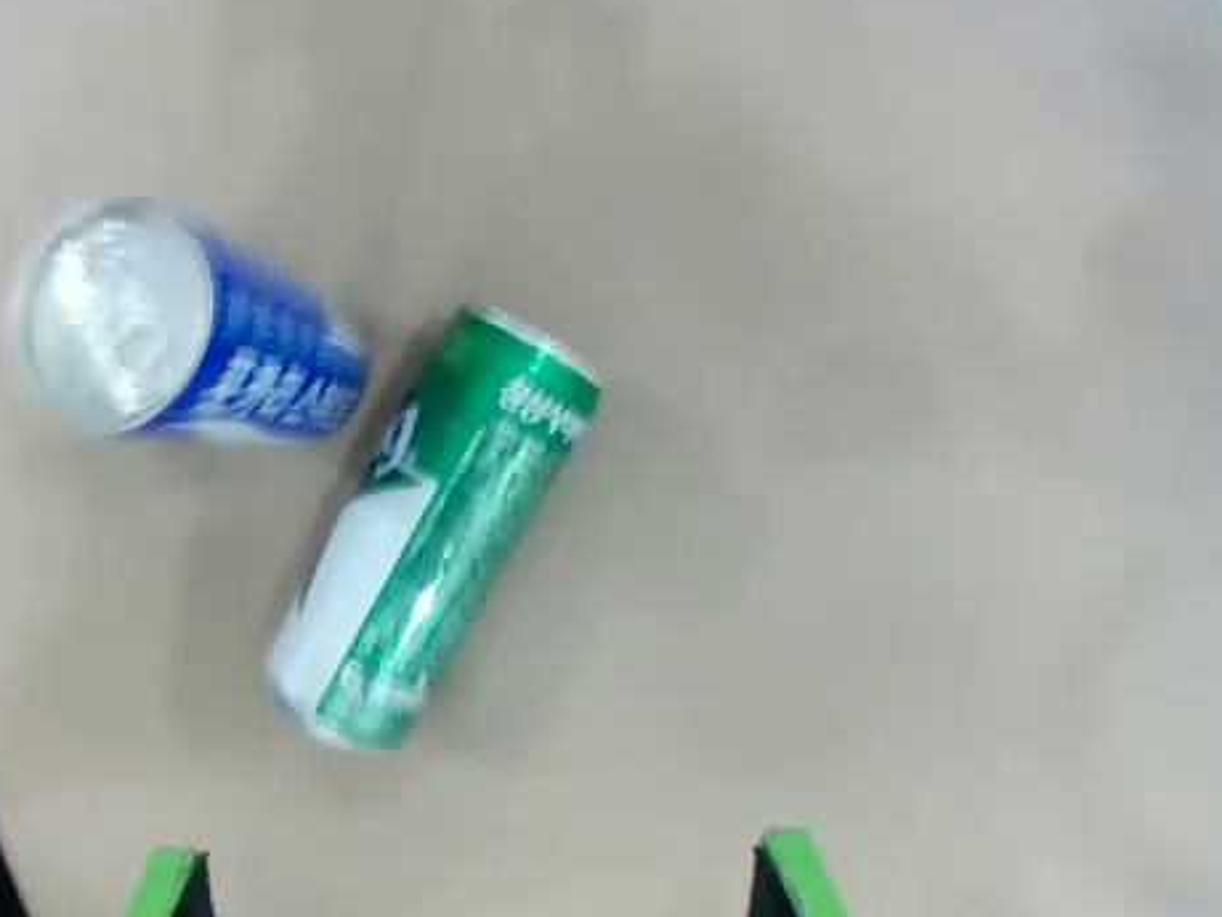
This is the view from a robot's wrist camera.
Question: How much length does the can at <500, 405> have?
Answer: ~13.3 cm

